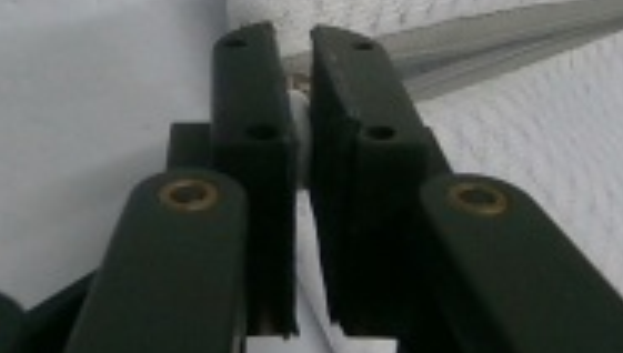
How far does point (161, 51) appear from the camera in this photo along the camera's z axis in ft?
0.405

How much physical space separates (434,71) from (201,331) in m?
0.117

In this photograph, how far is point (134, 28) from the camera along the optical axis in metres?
0.122

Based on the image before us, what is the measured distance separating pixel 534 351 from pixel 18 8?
9.2cm

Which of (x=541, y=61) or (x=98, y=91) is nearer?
(x=98, y=91)

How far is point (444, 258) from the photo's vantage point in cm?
7.0

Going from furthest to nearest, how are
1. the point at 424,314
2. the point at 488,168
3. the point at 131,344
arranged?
1. the point at 488,168
2. the point at 424,314
3. the point at 131,344

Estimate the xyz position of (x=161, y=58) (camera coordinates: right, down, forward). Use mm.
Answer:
(-26, -21, 123)

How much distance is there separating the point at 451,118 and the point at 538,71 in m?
0.033

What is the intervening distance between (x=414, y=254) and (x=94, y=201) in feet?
0.180

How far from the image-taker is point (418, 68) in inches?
6.38

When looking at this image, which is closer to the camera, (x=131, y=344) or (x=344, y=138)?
(x=131, y=344)

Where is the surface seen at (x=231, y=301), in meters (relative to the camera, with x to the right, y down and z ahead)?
(-0.007, 0.011, 0.063)

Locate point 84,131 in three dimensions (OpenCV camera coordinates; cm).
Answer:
(-3.6, -0.7, 11.2)

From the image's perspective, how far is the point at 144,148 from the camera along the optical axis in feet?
0.389

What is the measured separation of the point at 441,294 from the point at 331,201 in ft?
0.079

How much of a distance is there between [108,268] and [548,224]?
0.042 meters

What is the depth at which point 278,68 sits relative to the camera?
0.326ft

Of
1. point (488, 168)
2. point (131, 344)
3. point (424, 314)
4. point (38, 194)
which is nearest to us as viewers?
point (131, 344)

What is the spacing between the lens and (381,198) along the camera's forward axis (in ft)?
0.275

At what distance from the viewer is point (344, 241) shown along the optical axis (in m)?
0.086

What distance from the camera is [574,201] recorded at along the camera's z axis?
0.180m
